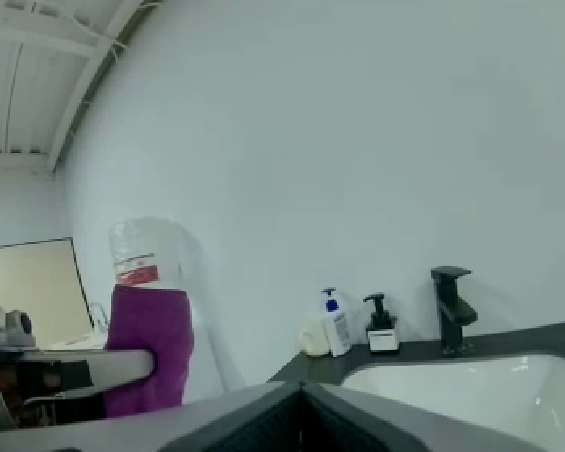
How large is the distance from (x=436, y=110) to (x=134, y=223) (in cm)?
105.5

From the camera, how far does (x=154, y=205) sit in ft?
3.754

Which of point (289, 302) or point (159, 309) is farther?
point (289, 302)

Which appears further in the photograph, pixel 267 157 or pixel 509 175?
pixel 267 157

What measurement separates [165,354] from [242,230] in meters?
0.655

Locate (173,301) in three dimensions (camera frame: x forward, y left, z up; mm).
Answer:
(191, 93, -61)

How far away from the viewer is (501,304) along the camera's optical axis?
1.365ft

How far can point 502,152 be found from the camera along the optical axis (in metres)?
0.417

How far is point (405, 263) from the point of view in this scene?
0.544 meters

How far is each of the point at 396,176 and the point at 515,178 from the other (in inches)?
10.77

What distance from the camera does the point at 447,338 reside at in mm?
423

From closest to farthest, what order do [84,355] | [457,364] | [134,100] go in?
1. [84,355]
2. [457,364]
3. [134,100]

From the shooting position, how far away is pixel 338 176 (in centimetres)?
63.8

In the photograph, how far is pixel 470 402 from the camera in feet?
1.065

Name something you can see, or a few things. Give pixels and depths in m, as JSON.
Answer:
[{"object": "dispenser", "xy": [383, 326], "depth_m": 0.523}]

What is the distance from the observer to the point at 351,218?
0.620m

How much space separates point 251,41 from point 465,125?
759 millimetres

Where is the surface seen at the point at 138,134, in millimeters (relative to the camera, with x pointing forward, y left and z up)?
(1241, 794, 519)
